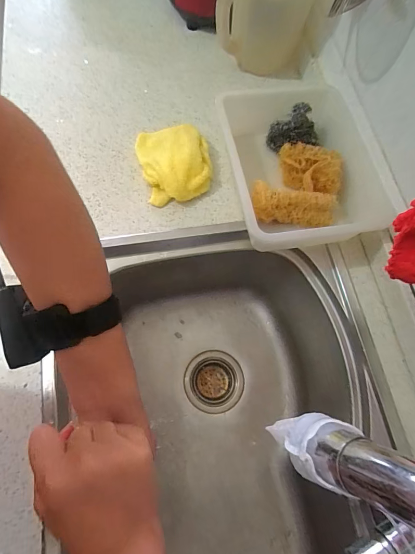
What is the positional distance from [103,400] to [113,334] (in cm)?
6.3

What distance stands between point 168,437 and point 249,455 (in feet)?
0.46

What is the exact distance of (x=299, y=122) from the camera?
1.604 feet

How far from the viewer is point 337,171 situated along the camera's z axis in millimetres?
465

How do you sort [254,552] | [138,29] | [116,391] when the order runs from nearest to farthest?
[116,391], [254,552], [138,29]

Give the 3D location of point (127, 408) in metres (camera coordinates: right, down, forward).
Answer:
(-0.071, 0.116, 0.292)

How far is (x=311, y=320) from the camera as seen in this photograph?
0.53 meters

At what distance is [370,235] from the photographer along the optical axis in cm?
47.4

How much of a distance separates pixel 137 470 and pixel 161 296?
1.306 feet

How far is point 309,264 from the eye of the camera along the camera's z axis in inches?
19.34

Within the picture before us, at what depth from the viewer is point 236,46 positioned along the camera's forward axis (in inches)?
23.48

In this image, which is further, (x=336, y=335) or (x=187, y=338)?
(x=187, y=338)

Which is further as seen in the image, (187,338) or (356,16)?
(187,338)

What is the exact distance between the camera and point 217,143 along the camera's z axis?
0.54 meters

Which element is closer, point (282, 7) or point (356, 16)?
point (356, 16)

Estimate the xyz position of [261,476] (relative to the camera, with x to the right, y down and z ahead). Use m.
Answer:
(0.089, 0.326, 0.542)

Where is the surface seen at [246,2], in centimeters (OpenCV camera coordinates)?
(6.0, -42.2, 51.0)

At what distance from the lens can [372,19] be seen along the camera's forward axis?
431mm

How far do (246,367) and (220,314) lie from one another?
0.11 metres

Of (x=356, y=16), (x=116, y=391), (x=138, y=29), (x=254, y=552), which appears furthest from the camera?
(x=138, y=29)

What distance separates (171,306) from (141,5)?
0.58 meters

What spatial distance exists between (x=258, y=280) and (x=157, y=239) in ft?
0.78

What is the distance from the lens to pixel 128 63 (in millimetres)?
609
